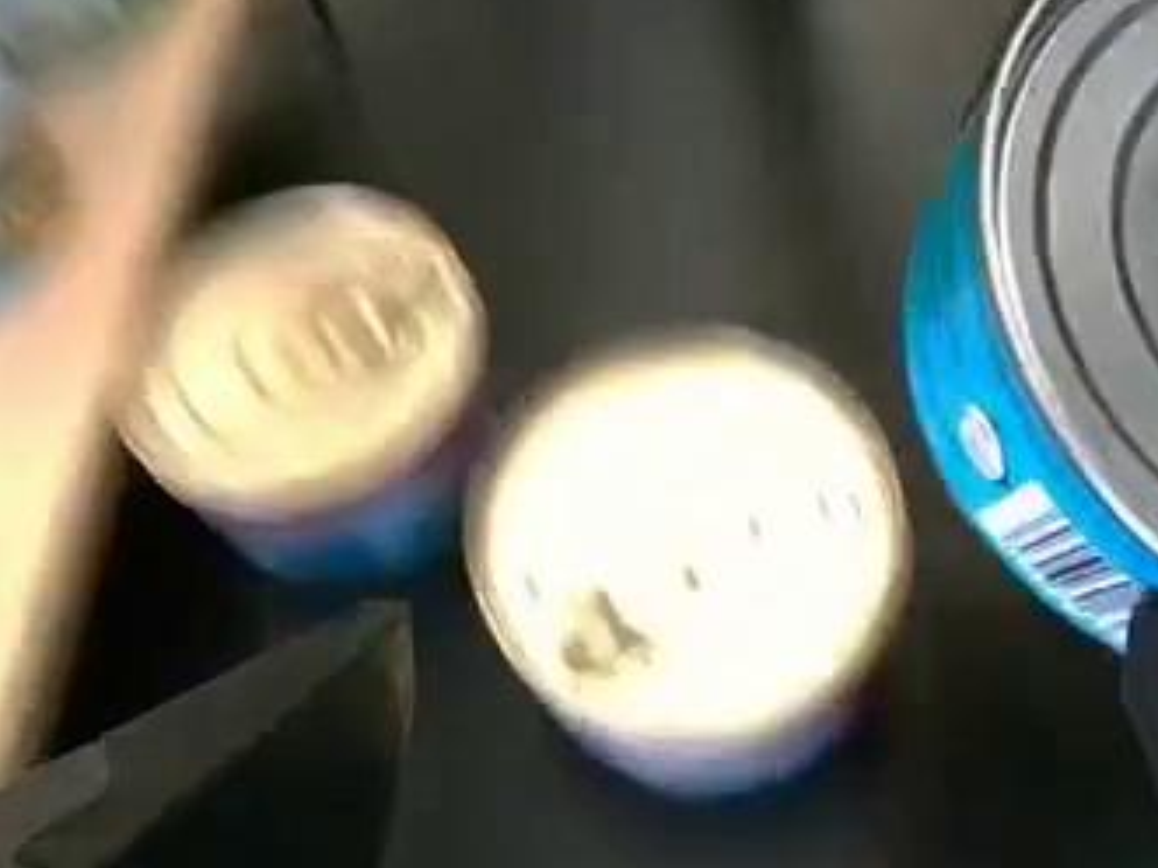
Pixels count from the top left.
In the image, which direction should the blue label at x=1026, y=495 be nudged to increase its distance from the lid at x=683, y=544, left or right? right
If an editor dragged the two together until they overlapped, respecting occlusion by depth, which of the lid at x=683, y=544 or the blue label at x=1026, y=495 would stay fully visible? the blue label
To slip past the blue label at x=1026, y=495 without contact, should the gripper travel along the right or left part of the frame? left
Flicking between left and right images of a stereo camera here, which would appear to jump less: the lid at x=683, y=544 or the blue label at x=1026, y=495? the lid
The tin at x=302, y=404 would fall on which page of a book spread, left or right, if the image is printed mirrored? right
